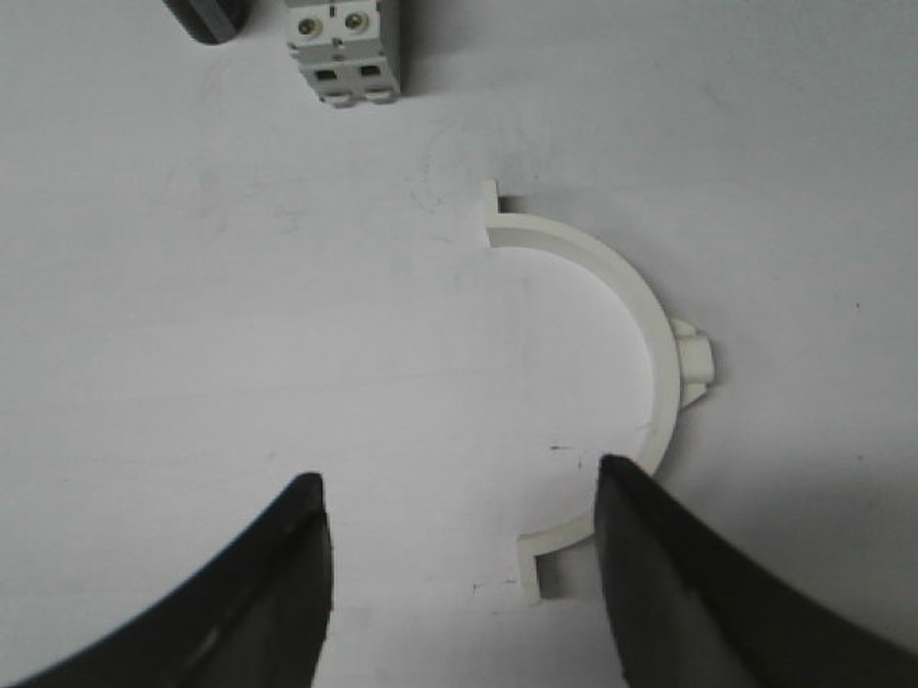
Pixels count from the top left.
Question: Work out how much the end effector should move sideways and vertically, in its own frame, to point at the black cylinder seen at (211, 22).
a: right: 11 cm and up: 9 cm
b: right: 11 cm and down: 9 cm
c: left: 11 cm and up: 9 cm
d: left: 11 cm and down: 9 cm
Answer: c

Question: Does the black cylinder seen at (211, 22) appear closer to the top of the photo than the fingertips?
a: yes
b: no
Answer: a

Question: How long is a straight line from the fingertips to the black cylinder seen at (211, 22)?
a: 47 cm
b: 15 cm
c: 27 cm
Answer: c

